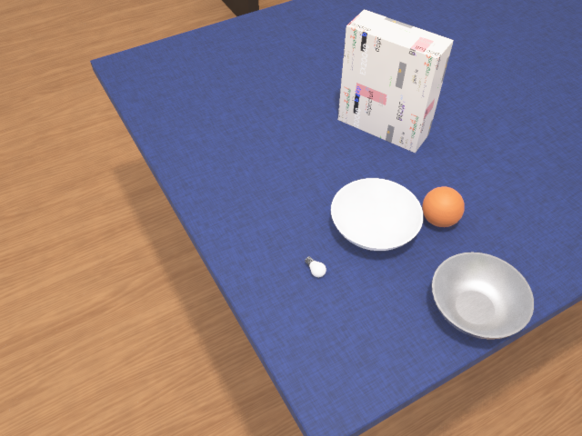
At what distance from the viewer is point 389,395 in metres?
0.76

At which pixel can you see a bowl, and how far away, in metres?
(376, 213), 0.952 metres

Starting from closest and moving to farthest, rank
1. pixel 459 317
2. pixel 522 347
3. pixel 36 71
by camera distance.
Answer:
1. pixel 459 317
2. pixel 522 347
3. pixel 36 71

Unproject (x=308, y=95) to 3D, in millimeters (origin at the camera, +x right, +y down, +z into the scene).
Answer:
(36, -251, 1157)

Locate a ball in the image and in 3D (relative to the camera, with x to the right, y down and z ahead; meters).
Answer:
[443,206], at (0.241, -0.018, 0.892)

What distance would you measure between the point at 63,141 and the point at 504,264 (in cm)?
161.8

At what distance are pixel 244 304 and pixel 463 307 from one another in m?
0.33

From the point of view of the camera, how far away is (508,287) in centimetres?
84.1

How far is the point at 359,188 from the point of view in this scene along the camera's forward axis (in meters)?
0.95

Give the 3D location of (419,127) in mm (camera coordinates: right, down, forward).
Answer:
(229, -161, 1004)

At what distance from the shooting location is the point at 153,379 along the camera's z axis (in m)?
1.42

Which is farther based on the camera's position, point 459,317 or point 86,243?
point 86,243

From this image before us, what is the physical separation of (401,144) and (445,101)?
17.3cm

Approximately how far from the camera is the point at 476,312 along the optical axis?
0.83 metres

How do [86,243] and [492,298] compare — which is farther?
[86,243]

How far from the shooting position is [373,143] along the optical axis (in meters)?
1.07

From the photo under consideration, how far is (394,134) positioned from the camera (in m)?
1.05

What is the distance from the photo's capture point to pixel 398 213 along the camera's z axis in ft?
3.10

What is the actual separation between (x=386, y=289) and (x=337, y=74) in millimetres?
541
